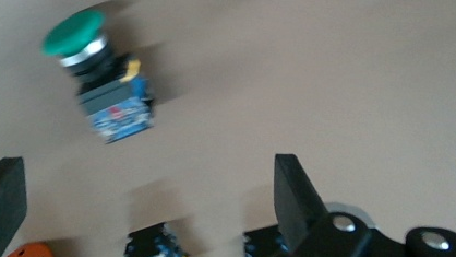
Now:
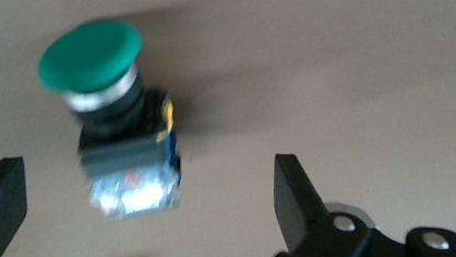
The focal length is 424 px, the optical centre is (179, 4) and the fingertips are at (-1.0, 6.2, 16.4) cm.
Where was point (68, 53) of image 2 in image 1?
[57, 33]
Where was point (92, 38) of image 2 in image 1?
[71, 22]
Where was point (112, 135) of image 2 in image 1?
[97, 82]
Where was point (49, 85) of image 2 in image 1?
[49, 55]
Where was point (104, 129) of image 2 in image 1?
[90, 79]
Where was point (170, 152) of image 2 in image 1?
[141, 91]
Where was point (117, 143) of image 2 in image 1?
[100, 87]
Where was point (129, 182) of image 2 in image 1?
[114, 113]
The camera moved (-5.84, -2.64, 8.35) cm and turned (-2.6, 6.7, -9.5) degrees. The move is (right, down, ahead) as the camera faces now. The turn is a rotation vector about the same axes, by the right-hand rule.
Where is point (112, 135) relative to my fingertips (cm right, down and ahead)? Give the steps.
Match in image 1: (97, 82)
Lens distortion: small
Without the rotation = (97, 82) rotated by (2.6, -6.7, 9.5) degrees = (34, 45)
Parallax in y = 45 - 135 = -90 px
Pixels from centre = 45 - 4 = 41 px
Depth = (focal length × move down - pixels from centre × move ahead) / parallax = (424 × (-2.64) - 41 × 8.35) / (-90) = (-1119.36 - 342.35) / (-90) = -1461.71 / (-90) = 16.2 cm
Right of the camera = (x - centre x) × depth / focal length = (112 - 179) × 16.2 / 424 = -2.6 cm
Down from the camera = (y - centre y) × depth / focal length = (135 - 4) × 16.2 / 424 = 5.0 cm
Offset = (right, down, depth) - fingertips = (-2.6, 5.0, 16.2) - (-1.0, 6.2, 16.4) = (-1.6, -1.2, -0.2) cm
Between the fingers? maybe
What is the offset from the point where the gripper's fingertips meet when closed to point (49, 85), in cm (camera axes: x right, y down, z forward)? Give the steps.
Match in image 1: (49, 55)
Lens distortion: small
Without the rotation = (49, 55) rotated by (2.6, -6.7, 9.5) degrees = (-12, 10)
Parallax in y = 10 - 85 = -75 px
Pixels from centre = 10 - 4 = 6 px
Depth = (focal length × move down - pixels from centre × move ahead) / parallax = (424 × (-2.64) - 6 × 8.35) / (-75) = (-1119.36 - 50.1) / (-75) = -1169.46 / (-75) = 15.6 cm
Right of the camera = (x - centre x) × depth / focal length = (49 - 179) × 15.6 / 424 = -4.8 cm
Down from the camera = (y - centre y) × depth / focal length = (85 - 4) × 15.6 / 424 = 3.0 cm
Offset = (right, down, depth) - fingertips = (-4.8, 3.0, 15.6) - (-1.0, 6.2, 16.4) = (-3.8, -3.2, -0.8) cm
Between the fingers? no
